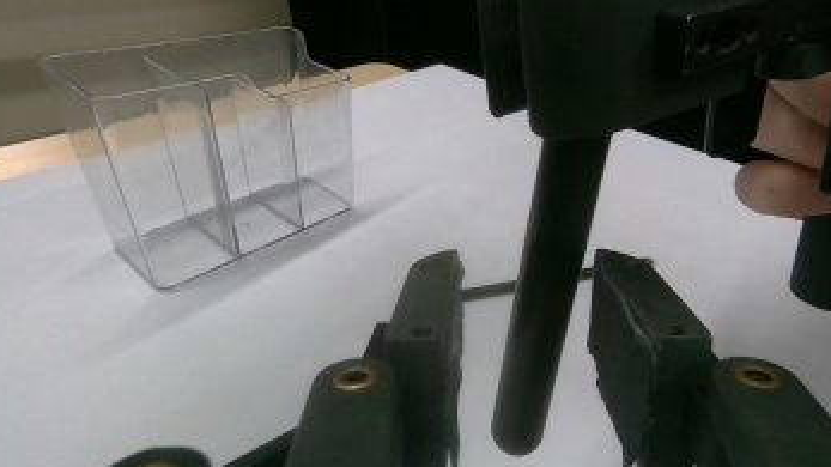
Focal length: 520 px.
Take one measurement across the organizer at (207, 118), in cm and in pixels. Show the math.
Actual size ≈ 11.3 cm
Edge pixels: (181, 41), (264, 245)
Apparent size = √((264 − 181)² + (245 − 41)²) = 220 px
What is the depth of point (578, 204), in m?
0.090
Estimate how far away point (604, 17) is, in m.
0.071
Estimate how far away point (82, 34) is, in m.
1.231
